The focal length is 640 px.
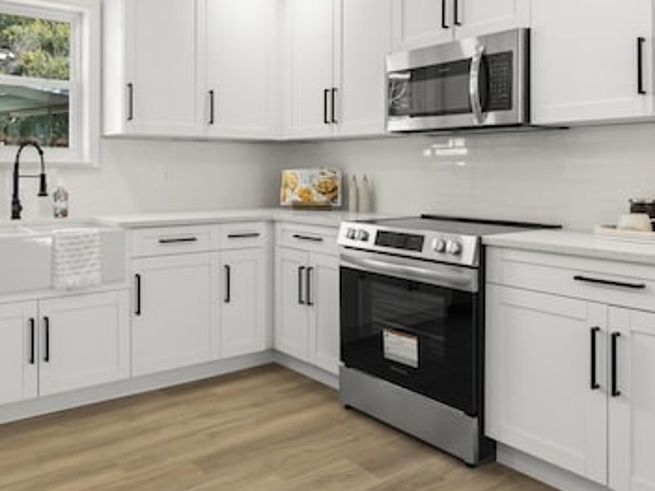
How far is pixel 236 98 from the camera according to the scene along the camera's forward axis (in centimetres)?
393

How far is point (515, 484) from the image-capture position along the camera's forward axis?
266 cm

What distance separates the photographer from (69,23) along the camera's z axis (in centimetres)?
358

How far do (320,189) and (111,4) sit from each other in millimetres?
1705

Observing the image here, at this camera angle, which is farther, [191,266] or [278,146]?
[278,146]

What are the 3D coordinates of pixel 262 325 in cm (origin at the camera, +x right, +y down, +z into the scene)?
(-41, 48, 388)

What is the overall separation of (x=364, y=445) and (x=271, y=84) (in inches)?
91.2

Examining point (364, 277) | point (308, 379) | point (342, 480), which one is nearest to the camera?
point (342, 480)

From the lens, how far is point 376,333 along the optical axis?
313cm

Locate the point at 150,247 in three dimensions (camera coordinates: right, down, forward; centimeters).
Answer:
(-96, 1, 334)

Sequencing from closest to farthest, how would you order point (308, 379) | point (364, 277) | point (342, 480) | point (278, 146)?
1. point (342, 480)
2. point (364, 277)
3. point (308, 379)
4. point (278, 146)

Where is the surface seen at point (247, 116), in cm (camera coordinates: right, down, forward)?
(-52, -82, 399)

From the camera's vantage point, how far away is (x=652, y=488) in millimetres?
2329

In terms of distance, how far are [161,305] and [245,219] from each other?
71 centimetres

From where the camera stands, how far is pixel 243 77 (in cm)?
395

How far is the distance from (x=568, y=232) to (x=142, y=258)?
2.05 m

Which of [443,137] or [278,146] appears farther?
[278,146]

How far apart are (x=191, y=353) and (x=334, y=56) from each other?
192 cm

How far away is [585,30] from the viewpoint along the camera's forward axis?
2.69 m

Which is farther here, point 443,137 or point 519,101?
point 443,137

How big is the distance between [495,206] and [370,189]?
88cm

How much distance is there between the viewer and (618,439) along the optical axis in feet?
7.86

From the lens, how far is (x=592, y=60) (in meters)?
2.68
